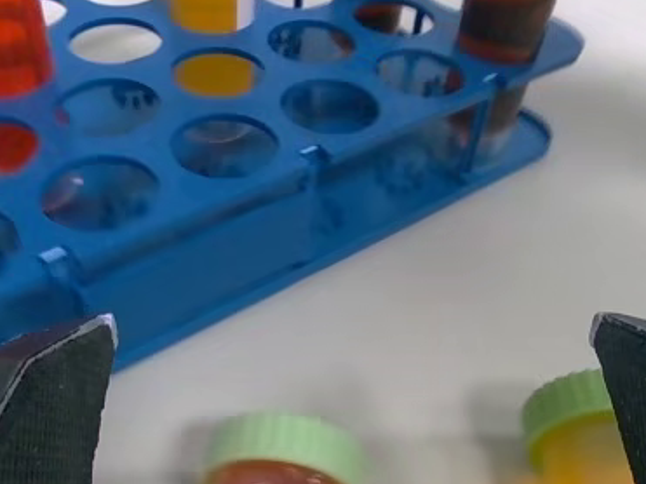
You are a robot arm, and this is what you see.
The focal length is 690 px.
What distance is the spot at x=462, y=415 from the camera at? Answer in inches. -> 6.8in
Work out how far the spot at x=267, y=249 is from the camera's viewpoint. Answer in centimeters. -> 19.6cm
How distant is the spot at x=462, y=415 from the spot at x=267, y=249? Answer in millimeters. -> 69mm
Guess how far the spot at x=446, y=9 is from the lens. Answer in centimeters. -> 24.5cm
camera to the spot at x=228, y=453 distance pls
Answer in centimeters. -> 14.1cm
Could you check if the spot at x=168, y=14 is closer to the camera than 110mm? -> no
